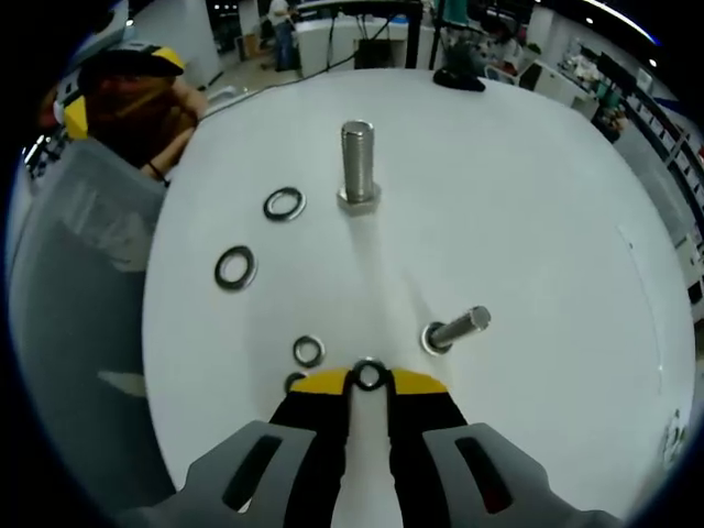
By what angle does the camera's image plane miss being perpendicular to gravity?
27 deg
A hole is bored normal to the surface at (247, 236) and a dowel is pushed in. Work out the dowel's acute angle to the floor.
90 deg
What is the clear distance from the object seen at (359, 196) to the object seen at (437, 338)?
3.5 inches
